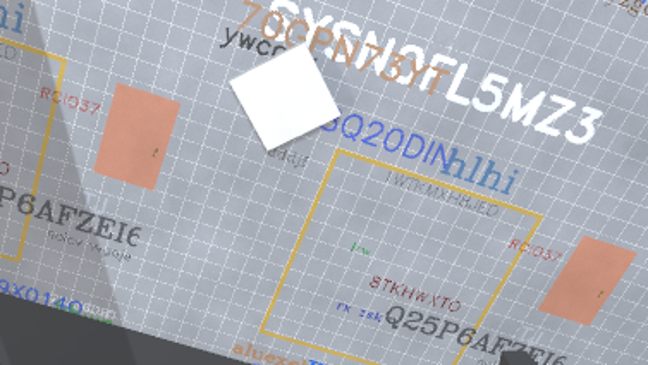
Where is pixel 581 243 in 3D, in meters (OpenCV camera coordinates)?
(0.155, 0.036, 0.387)

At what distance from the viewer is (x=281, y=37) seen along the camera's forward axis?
0.31 meters

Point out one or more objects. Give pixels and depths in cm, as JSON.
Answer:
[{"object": "tile", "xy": [284, 95], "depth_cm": 32.1}]

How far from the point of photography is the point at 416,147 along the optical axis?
1.143 feet

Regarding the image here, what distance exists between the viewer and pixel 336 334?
0.40m

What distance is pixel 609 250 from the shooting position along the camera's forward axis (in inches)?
15.38

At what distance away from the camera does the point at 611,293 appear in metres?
0.40

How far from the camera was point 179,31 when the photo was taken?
1.002 feet

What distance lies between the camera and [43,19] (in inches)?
11.59

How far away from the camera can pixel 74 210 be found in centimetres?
34.3

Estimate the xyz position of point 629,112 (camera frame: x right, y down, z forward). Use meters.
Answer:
(0.168, -0.040, 0.353)
